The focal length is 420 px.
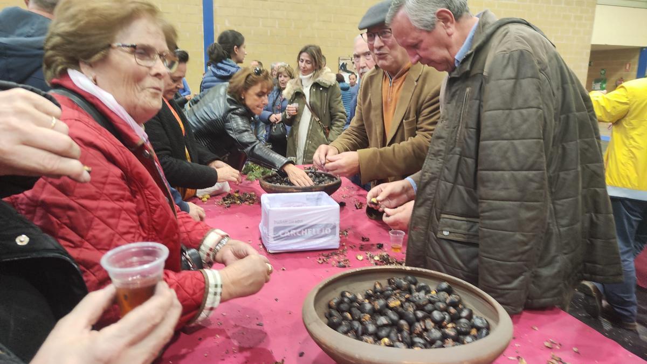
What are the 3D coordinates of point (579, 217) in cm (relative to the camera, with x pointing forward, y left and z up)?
(146, -90, -12)

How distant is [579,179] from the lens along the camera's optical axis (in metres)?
1.44

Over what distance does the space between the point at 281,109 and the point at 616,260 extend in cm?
477

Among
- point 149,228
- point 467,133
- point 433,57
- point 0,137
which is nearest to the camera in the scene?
point 0,137

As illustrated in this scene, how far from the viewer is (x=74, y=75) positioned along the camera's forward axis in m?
1.15

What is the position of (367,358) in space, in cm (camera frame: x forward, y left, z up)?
(87, -9, -37)

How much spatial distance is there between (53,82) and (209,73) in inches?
166

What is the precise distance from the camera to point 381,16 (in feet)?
7.93

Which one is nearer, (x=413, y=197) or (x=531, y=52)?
(x=531, y=52)

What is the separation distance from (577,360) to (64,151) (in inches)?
53.0

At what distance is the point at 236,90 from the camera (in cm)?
325

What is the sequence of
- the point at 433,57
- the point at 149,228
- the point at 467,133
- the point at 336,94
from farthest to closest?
the point at 336,94
the point at 433,57
the point at 467,133
the point at 149,228

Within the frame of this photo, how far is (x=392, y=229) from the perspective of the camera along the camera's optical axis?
217 cm

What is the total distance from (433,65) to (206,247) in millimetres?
1219

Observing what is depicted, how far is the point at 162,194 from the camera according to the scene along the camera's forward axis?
1199 millimetres

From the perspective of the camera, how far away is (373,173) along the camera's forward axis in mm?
2414

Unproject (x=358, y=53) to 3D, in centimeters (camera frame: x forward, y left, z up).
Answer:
(433, -37, 134)

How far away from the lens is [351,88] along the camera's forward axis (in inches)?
279

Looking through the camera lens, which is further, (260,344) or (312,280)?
(312,280)

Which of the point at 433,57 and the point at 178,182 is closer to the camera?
the point at 433,57

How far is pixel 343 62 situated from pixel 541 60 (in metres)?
7.22

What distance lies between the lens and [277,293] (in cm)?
152

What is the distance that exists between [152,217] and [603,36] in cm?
1388
